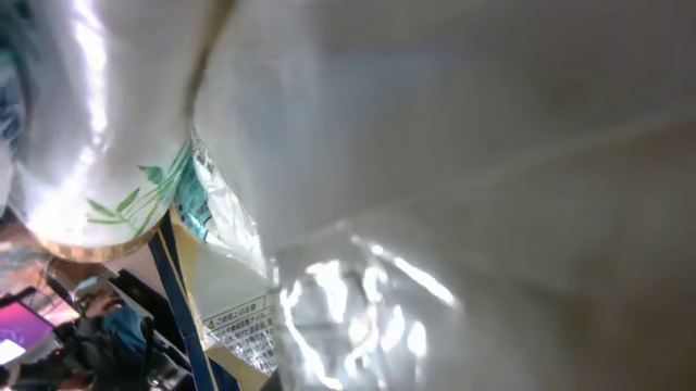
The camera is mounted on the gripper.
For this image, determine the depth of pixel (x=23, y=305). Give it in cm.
207.6 cm

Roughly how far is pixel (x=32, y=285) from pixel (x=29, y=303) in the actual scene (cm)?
11.4 cm

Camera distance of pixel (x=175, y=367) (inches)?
13.6 in

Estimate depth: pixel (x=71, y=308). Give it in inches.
86.7 in

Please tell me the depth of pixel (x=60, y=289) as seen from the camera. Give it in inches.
81.9 in

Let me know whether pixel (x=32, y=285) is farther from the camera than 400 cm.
Nope

